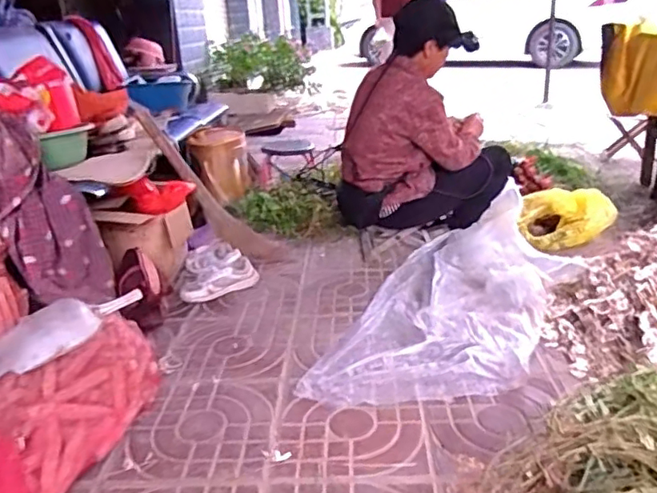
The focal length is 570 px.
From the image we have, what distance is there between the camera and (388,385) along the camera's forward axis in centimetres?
126.7

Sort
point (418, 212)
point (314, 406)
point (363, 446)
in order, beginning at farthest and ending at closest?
point (418, 212) → point (314, 406) → point (363, 446)

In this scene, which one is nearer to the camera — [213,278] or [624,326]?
[624,326]

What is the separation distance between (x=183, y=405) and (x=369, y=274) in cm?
74.4

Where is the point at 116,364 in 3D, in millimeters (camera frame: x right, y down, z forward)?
(-427, 237, 1184)

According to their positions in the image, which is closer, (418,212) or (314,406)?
(314,406)

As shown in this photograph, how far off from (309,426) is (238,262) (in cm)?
70.1

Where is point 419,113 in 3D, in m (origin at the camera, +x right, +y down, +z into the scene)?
(0.271, -0.396, 1.679)

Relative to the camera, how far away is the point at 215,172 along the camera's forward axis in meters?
2.456

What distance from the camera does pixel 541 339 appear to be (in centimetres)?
138.3

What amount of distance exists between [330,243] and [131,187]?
690 millimetres

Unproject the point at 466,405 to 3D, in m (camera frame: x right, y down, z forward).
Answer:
(0.288, 0.331, 1.201)

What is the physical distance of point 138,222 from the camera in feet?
5.464

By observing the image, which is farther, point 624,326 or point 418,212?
point 418,212

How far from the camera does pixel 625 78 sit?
7.297 feet

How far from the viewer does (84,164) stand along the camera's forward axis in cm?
154.2

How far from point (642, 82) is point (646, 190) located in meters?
0.433

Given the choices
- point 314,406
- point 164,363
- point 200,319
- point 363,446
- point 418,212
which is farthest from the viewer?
point 418,212

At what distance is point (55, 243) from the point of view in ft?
4.568

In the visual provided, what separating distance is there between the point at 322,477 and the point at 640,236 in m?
1.049

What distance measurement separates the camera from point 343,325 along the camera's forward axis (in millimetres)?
1515

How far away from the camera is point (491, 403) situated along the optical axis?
1.201 m

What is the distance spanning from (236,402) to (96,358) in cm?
29.8
